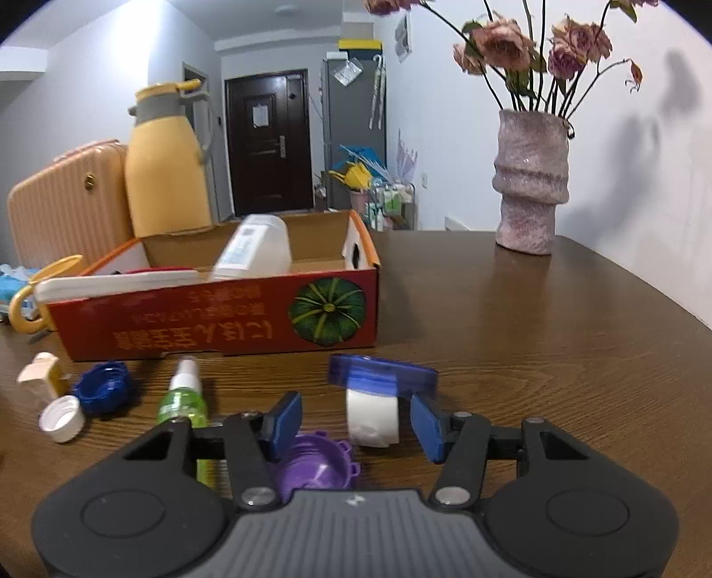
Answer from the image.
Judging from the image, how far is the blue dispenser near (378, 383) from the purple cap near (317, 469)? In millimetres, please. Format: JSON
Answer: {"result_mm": 56}
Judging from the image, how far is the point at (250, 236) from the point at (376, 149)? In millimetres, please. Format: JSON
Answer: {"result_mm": 2873}
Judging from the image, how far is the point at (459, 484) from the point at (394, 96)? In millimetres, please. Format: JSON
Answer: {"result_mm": 2792}
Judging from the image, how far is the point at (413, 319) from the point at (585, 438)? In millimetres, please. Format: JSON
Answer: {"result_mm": 192}
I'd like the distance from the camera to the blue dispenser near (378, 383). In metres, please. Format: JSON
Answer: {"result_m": 0.168}
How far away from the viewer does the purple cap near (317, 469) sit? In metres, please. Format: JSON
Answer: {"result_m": 0.161}
